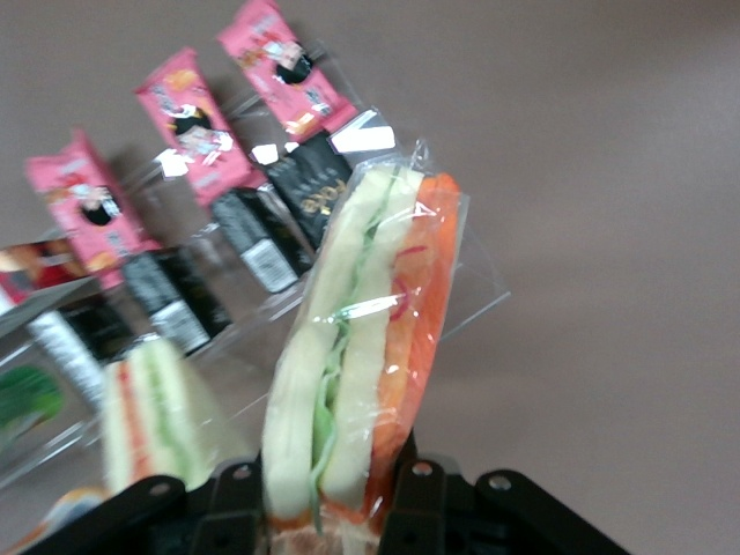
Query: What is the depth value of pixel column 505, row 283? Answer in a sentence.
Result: That's 43.2 centimeters.
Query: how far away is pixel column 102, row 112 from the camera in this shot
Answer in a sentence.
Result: It's about 41.0 centimeters away.
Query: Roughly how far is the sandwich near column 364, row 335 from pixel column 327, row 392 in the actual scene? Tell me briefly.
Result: 1.9 centimeters or so.
